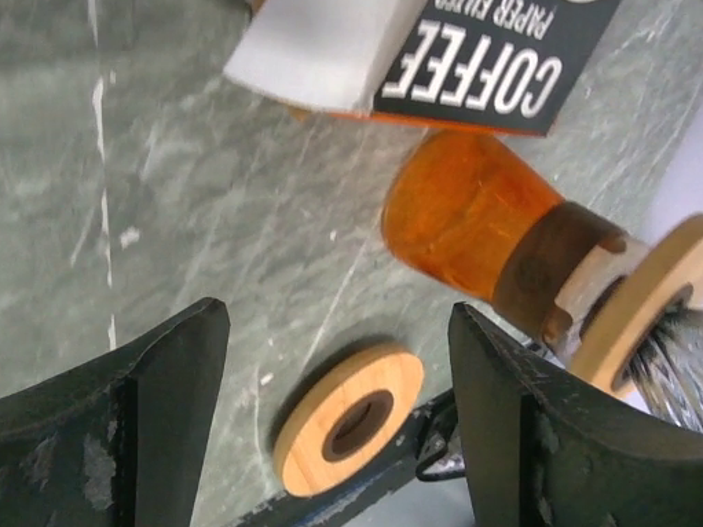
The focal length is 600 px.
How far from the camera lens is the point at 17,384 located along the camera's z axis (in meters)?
0.23

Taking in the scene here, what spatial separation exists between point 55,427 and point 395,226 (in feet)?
0.87

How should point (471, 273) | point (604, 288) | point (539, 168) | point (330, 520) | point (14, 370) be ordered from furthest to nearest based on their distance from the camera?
point (330, 520) > point (539, 168) > point (471, 273) > point (604, 288) > point (14, 370)

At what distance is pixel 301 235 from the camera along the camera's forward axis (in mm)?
294

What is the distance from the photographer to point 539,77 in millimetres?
254

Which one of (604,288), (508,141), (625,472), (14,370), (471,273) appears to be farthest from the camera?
(508,141)

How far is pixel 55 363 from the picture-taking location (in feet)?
0.78

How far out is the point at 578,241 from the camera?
10.64 inches

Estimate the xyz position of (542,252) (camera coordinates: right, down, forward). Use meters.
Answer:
(0.089, -0.005, 0.274)

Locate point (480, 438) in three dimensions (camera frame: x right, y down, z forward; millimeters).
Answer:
(24, 32, 110)

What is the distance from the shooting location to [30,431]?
69mm

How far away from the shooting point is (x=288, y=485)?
1.243 feet

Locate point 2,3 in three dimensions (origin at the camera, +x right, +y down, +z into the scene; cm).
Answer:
(-9.5, -7.0, 15.8)

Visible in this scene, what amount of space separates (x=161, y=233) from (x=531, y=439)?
0.621 feet

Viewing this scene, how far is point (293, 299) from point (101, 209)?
127mm

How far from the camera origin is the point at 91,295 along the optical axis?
0.23 meters

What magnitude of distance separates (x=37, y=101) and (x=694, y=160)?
675 millimetres

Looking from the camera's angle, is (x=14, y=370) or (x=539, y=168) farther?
(x=539, y=168)

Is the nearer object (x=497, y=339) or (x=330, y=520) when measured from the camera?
(x=497, y=339)

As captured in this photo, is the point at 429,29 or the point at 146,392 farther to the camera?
the point at 429,29

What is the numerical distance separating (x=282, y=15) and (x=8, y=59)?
0.08 meters

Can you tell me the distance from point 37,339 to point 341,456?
0.771 ft

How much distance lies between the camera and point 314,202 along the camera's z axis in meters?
0.29
